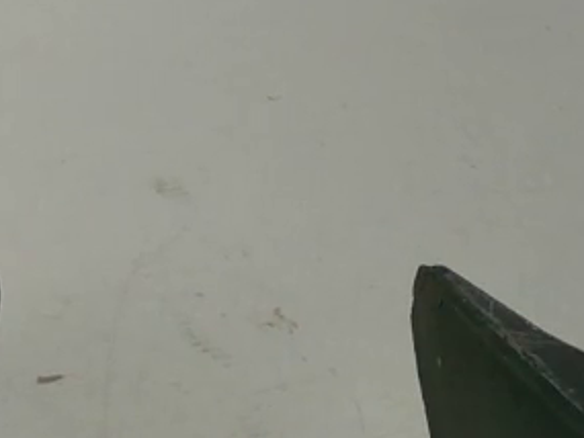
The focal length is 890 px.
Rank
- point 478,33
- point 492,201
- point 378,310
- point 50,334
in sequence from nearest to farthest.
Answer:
point 50,334
point 378,310
point 492,201
point 478,33

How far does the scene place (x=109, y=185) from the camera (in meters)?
0.48

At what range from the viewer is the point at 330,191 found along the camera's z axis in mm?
535

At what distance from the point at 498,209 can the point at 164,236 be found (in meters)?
0.22

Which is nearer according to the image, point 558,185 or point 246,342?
point 246,342

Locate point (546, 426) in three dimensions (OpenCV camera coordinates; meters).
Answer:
(0.024, 0.020, 0.087)

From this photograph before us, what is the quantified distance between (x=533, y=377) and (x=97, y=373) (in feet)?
1.17

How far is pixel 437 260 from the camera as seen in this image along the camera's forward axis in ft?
1.75

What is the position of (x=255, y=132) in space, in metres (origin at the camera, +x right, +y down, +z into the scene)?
(-0.023, -0.053, 0.538)

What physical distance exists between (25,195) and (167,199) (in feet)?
0.25

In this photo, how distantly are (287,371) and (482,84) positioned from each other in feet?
0.90

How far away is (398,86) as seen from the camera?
60.1cm

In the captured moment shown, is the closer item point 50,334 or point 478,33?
point 50,334

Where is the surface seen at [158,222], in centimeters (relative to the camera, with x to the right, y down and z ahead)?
(-7.3, 0.1, 48.2)

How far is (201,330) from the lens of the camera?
458 mm

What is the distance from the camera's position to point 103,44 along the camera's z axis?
533 millimetres

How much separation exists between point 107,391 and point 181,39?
0.784 feet

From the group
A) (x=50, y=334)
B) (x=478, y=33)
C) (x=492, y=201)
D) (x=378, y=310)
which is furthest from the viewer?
(x=478, y=33)

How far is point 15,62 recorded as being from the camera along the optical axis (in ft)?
1.66

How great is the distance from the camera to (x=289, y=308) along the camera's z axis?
0.48 metres

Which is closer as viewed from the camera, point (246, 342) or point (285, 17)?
point (246, 342)

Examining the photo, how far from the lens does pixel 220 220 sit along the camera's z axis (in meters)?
0.50

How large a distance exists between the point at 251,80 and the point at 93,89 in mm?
102
